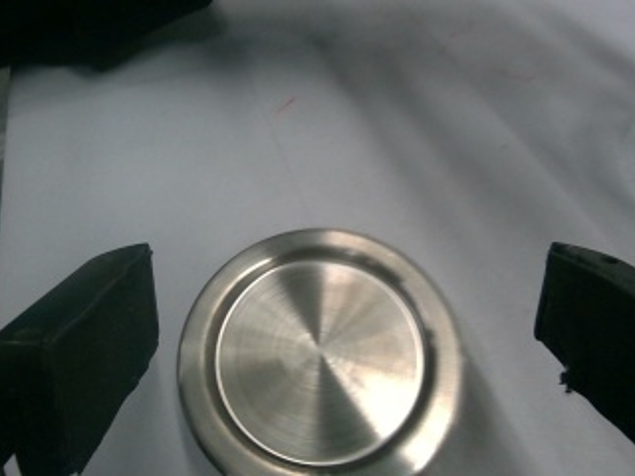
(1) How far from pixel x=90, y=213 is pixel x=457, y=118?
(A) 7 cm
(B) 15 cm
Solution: (B)
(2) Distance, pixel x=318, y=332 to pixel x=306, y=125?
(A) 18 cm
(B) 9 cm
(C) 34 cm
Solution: (B)
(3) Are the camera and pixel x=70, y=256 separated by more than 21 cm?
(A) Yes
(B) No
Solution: (B)
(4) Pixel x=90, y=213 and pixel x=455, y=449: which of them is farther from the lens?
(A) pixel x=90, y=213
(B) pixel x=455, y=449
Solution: (A)
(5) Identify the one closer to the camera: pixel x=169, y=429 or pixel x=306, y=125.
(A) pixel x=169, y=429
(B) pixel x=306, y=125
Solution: (A)
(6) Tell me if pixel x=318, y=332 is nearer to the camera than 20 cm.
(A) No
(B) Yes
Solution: (B)
